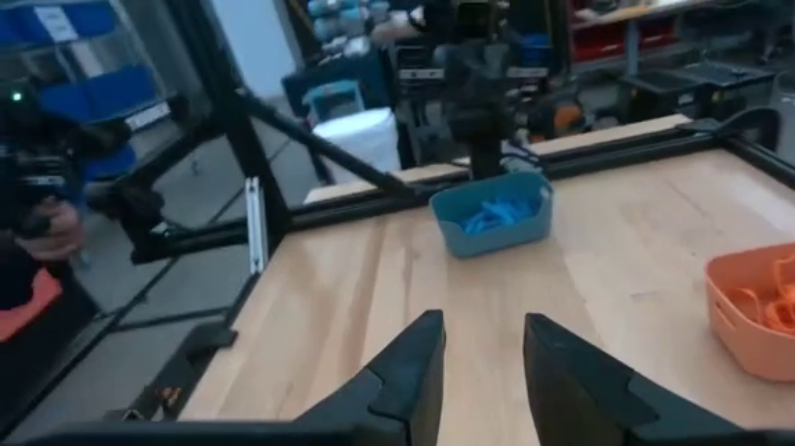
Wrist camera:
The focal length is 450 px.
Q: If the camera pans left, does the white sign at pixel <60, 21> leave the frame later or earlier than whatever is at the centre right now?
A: Later
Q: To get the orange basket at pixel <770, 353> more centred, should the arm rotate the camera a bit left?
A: No
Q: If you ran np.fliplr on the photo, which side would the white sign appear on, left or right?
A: Right
